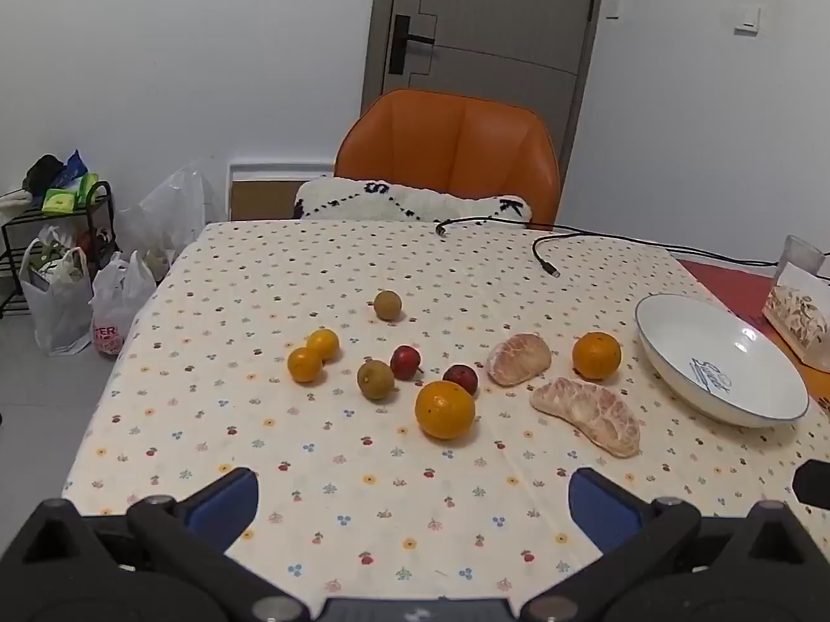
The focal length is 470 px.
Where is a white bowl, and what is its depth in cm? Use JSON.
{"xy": [718, 363], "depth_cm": 42.8}
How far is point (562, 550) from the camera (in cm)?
24.8
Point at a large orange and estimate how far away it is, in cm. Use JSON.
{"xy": [444, 406], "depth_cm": 29.8}
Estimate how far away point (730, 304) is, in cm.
58.7
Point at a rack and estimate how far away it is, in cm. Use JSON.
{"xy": [105, 201], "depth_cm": 145.0}
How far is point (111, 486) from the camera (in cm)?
23.6
